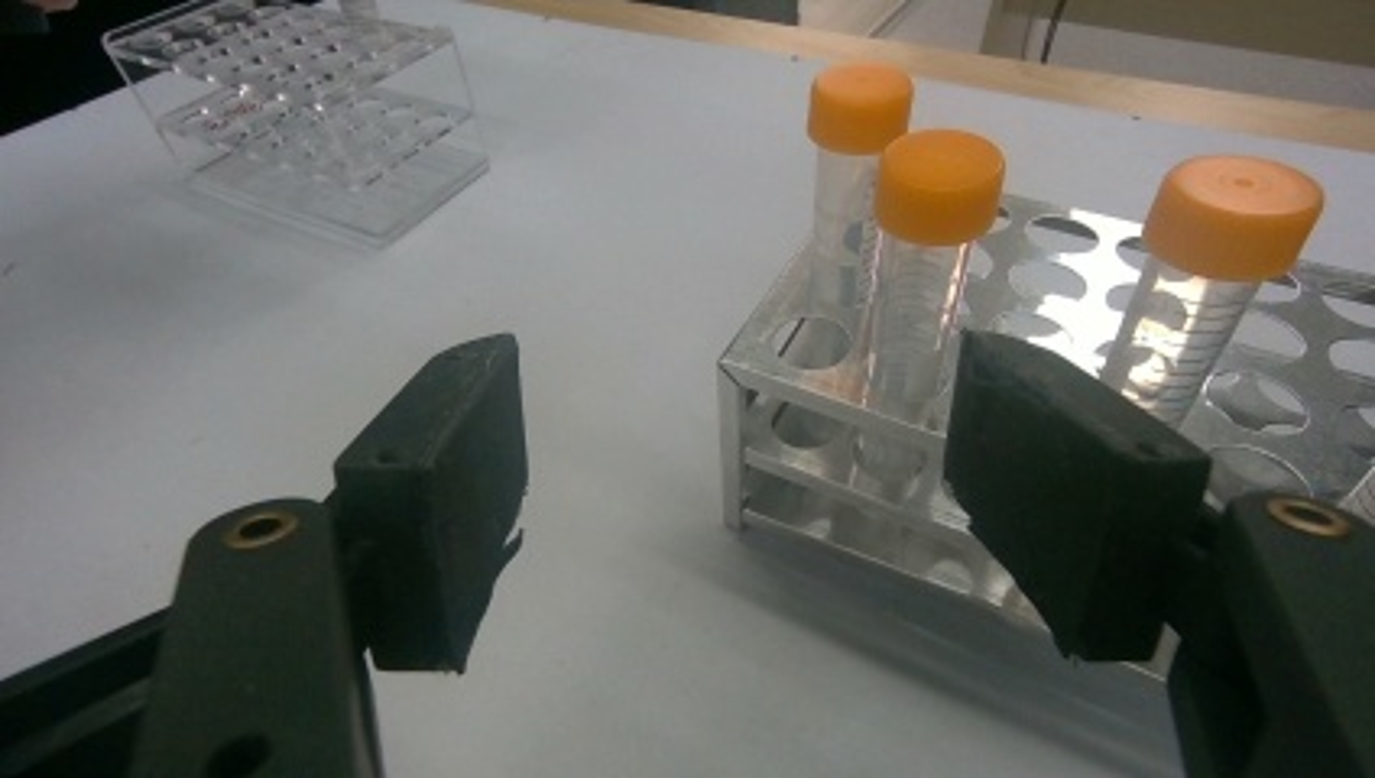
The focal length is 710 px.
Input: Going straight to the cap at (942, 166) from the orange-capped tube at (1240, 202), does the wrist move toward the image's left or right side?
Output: left
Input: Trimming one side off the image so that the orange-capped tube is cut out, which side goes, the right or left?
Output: right
